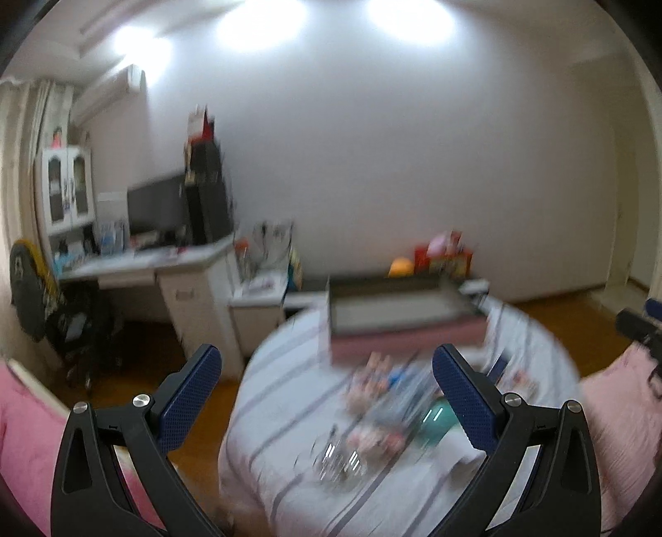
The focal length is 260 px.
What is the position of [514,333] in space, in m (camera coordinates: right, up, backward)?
(0.360, -0.117, -0.374)

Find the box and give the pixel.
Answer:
[404, 320]

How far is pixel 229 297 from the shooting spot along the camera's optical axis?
1.299 metres

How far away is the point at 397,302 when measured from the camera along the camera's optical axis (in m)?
0.555

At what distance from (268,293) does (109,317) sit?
1.214 metres

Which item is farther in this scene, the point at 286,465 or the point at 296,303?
the point at 296,303

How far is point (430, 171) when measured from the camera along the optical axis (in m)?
1.405

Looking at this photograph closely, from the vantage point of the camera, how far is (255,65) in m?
1.194

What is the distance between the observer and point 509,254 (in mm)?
1559

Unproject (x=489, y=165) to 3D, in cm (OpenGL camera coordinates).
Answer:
(112.7, 72.5, -136.7)

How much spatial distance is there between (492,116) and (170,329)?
2986 mm

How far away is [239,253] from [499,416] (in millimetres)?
1507

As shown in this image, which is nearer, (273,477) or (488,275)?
(273,477)

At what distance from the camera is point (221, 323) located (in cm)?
117.0

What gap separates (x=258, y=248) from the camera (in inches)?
61.71

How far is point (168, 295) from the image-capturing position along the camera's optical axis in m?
1.104

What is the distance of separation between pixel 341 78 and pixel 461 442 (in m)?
1.711

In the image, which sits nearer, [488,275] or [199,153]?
[199,153]
